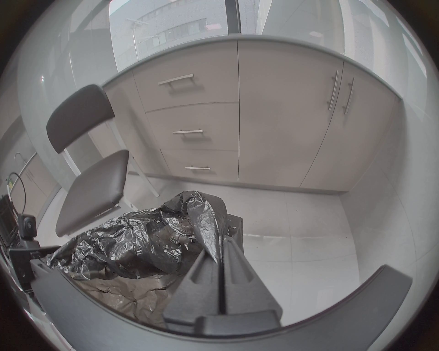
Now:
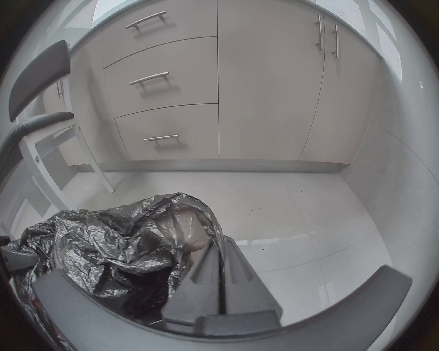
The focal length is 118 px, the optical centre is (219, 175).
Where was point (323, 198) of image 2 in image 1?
[314, 218]
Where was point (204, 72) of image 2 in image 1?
[229, 130]
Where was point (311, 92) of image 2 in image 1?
[313, 143]
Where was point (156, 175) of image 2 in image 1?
[191, 185]
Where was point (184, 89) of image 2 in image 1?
[215, 140]
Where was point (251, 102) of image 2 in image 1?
[263, 151]
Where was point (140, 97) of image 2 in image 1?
[181, 140]
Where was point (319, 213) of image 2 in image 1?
[305, 230]
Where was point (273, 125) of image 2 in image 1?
[278, 166]
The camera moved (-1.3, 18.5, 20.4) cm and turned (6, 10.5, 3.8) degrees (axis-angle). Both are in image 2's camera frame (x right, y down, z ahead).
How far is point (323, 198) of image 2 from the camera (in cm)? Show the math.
Same point in image 1: (314, 218)
Lens distortion: too large to triangulate
Depth by eye ≈ 45.5 cm
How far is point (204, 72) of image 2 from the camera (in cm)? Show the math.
Same point in image 1: (229, 130)
Lens distortion: too large to triangulate
Depth by eye ≈ 29.7 cm
